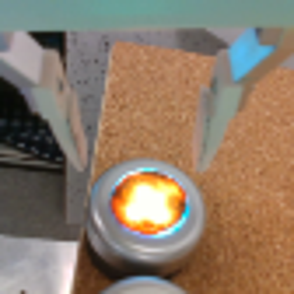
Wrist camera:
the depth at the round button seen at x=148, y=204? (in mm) 201mm
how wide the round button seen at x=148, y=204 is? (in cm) 6.4cm
